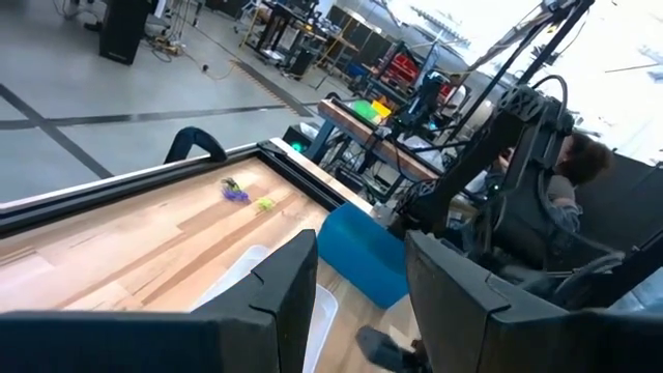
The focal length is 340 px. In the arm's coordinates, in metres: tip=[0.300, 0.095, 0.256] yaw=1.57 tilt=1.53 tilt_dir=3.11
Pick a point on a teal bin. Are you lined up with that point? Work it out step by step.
Teal bin: at (359, 249)
Spot straight below the gripper: below the picture
Error right in the picture ≈ 0.150 m
Error up in the picture ≈ 0.372 m
Picture right, in the arm's axes = (cos(yaw), sin(yaw)) = (cos(1.57), sin(1.57)) = (0.001, 1.000)
Picture up, in the arm's axes = (-sin(yaw), cos(yaw)) = (-1.000, 0.001)
Move = error right * picture right + error up * picture up = 0.150 * (0.001, 1.000) + 0.372 * (-1.000, 0.001) = (-0.372, 0.150) m
Goal = tip + move = (0.300, 0.095) + (-0.372, 0.150) = (-0.072, 0.245) m
Distance to move = sqrt((-0.372)^2 + 0.150^2) = 0.401 m
Lined up (within 0.02 m)? 0.401 >= 0.02, so no
